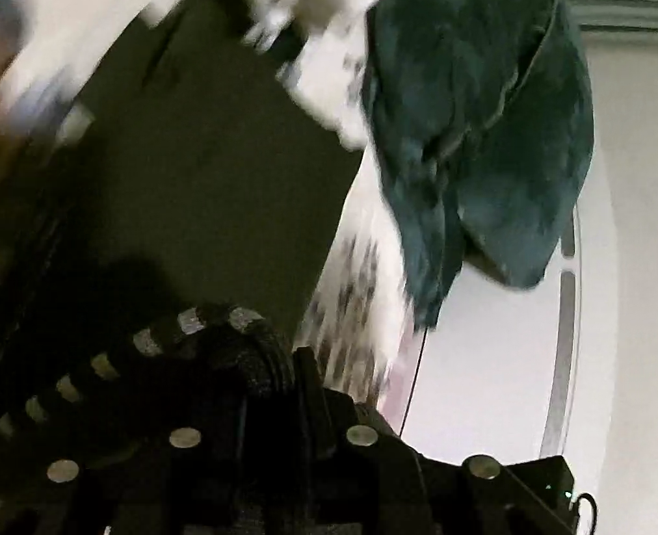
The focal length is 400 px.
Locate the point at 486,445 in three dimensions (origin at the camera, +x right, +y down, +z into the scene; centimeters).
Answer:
(33.5, 36.3, 72.1)

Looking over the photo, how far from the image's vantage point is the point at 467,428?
74.8 centimetres

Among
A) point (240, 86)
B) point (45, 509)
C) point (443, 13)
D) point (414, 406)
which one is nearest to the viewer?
point (45, 509)

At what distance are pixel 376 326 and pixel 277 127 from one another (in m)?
0.34

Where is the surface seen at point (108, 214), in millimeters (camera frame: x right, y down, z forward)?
(-122, -29, 197)

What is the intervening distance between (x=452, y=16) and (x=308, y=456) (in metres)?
0.61

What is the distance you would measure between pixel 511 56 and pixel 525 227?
12.78 inches

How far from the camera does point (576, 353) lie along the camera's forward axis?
74.5 centimetres

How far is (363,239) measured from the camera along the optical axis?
1.670ft

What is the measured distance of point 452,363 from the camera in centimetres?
81.4

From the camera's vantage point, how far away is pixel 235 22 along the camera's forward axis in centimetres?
27.3

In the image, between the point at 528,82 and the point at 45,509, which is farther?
the point at 528,82

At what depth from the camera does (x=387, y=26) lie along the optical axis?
48.0 centimetres

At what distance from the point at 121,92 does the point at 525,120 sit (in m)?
0.69

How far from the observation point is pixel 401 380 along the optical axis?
0.74m

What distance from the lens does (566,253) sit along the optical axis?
844 millimetres

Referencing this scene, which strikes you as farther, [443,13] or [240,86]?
[443,13]
